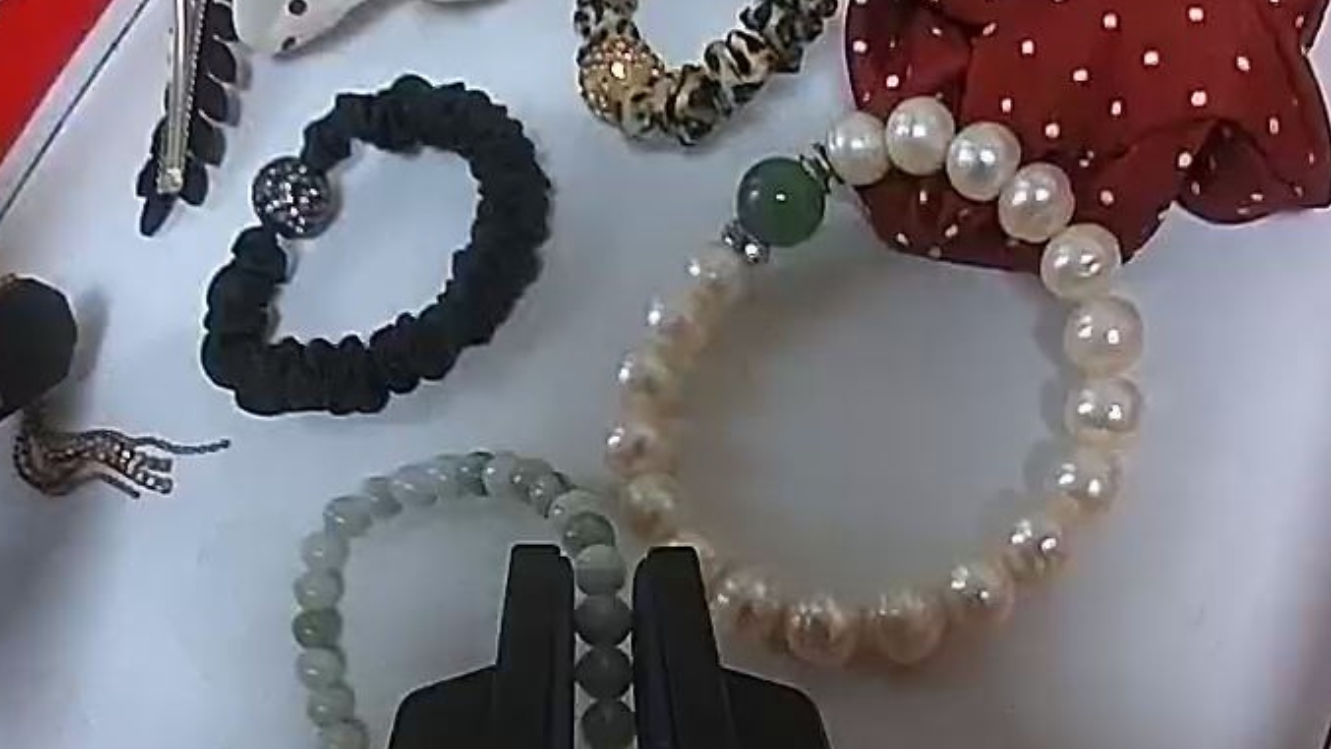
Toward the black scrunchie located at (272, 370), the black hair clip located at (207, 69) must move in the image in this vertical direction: down.
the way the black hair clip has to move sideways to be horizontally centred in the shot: right.
